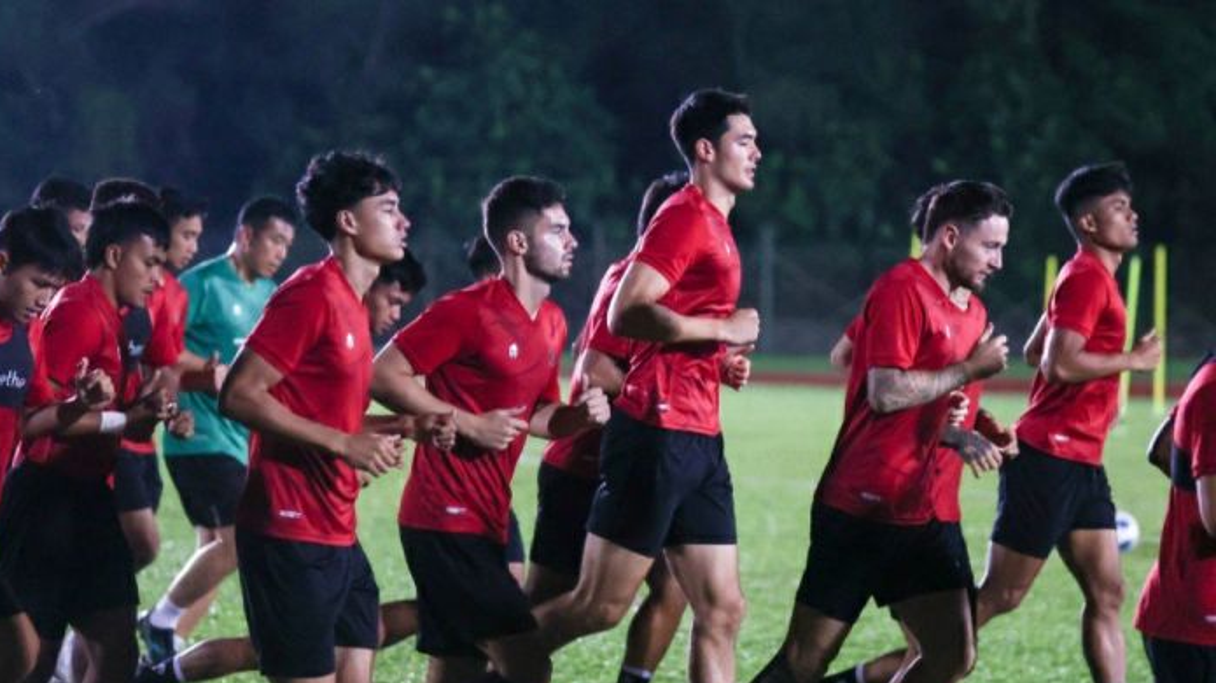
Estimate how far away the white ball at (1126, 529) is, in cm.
2945.3
